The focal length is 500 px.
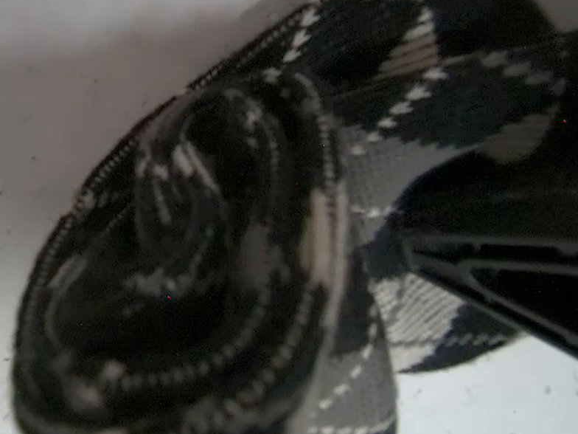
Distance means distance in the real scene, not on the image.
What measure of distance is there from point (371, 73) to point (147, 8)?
0.043m

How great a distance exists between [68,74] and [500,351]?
121 mm

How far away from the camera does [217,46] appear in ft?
0.313

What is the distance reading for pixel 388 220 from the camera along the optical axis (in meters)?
0.102

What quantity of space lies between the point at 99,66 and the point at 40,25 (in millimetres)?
14

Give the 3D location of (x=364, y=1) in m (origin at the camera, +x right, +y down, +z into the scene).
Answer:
(0.012, -0.035, 0.090)

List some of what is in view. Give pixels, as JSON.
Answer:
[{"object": "black-grey-white argyle sock", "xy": [181, 285]}]

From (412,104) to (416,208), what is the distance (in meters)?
0.020

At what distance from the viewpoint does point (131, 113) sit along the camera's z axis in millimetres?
98

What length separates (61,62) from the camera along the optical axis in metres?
0.090

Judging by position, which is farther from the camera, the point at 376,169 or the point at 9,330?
the point at 9,330

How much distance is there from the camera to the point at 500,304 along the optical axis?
109 mm

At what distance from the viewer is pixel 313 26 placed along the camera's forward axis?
90mm

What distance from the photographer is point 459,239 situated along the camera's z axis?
9.7 centimetres

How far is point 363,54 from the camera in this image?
9.3 cm

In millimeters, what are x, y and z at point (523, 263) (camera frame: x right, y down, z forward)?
(37, 7, 94)
